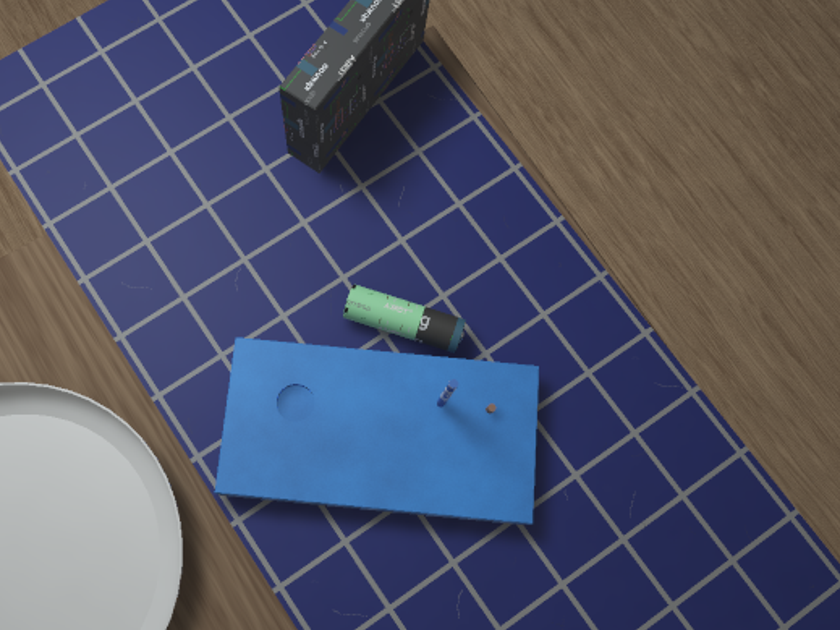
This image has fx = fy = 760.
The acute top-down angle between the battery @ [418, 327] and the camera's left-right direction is 17°.
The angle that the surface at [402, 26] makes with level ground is 90°.
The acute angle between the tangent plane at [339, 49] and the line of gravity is 90°.
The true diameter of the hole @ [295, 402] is 2 centimeters.
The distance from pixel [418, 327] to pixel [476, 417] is 6 centimeters.
